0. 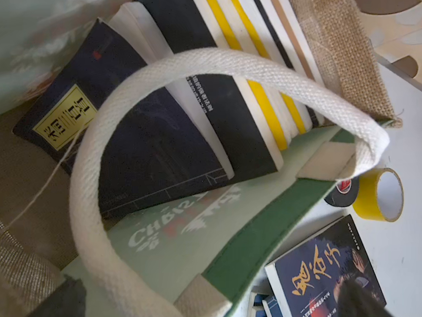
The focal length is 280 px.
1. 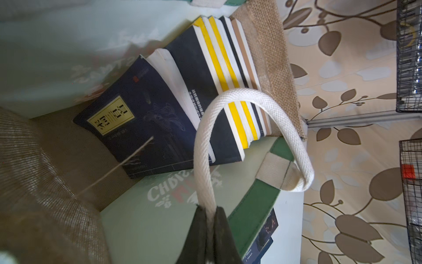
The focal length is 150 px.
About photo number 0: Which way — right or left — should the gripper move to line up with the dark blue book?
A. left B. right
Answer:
B
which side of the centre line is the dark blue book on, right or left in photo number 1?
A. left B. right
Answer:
A
